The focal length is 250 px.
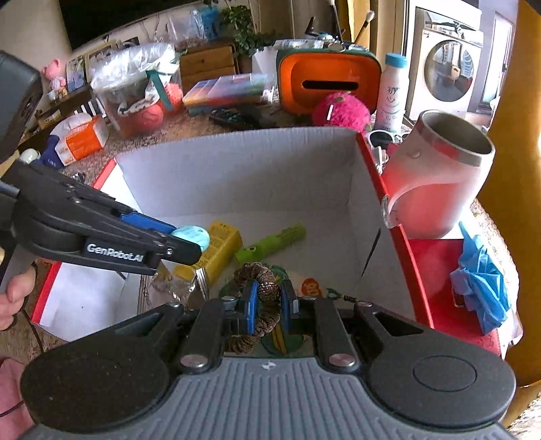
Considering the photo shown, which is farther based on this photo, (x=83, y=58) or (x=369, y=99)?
(x=83, y=58)

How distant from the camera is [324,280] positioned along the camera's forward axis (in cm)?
24.7

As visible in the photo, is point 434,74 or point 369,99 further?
point 434,74

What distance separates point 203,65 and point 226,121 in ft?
4.126

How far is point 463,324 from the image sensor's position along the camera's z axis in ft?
0.569

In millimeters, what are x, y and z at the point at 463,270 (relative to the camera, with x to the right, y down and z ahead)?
(178, 40, 177)

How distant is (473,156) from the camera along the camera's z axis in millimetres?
159

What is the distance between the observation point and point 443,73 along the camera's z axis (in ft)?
3.773

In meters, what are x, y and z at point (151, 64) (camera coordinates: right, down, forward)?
(-0.242, -0.336, 0.407)

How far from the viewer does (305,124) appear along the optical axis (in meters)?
0.441

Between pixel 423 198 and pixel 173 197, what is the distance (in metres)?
0.280

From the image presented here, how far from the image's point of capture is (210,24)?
1305 mm

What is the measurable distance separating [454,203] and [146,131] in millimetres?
578

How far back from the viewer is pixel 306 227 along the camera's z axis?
28.9 cm

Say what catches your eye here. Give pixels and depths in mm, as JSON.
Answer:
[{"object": "wooden dresser", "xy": [208, 64], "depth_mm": 1354}, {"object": "washing machine", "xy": [442, 71], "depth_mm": 1135}]

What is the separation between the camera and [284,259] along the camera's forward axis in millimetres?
267

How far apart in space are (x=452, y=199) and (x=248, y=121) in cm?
36.7

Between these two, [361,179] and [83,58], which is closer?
[361,179]
